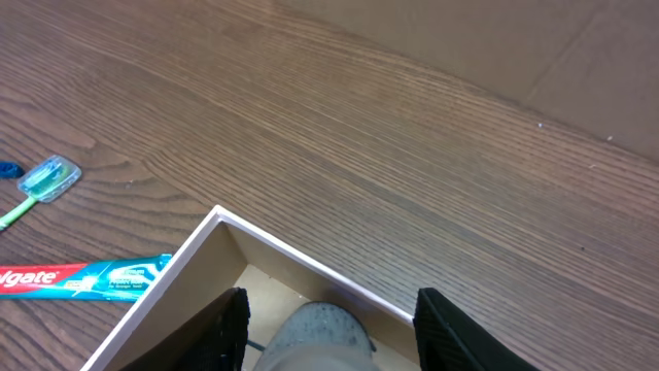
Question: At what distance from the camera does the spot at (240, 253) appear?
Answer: It's about 21.9 cm away.

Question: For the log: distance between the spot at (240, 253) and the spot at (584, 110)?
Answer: Somewhere around 33.9 cm.

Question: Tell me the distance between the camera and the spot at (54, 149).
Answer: Estimated at 29.1 cm.

